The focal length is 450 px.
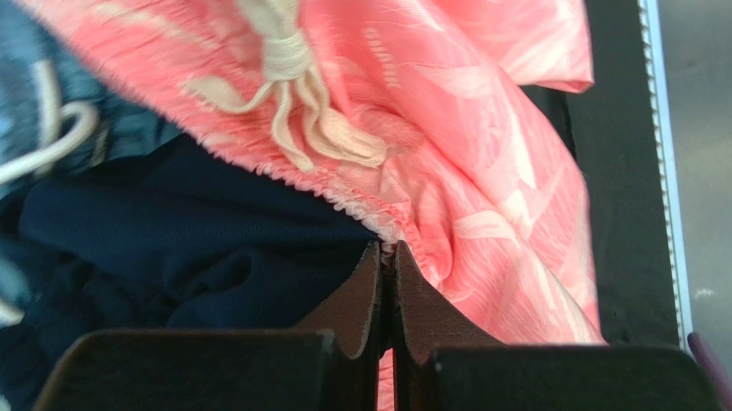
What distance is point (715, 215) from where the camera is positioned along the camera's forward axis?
291mm

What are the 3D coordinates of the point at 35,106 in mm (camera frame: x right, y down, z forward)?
(-141, -43, 198)

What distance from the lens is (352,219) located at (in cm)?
14.5

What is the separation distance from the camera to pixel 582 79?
193mm

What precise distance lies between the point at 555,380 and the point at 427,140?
0.456ft

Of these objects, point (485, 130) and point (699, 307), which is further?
point (699, 307)

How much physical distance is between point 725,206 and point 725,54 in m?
0.101

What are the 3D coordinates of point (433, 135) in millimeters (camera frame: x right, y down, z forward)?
(24, -25, 161)

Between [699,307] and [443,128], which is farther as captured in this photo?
[699,307]

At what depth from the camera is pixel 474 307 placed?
0.163m

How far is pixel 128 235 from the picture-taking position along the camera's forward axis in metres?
0.157

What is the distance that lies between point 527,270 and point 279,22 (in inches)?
4.67

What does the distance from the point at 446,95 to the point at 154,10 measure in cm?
9.8

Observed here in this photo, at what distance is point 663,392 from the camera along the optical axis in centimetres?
3.0

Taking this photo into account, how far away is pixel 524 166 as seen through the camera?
166 millimetres

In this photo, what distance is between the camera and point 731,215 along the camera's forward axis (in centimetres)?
29.1

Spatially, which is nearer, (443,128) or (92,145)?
(443,128)
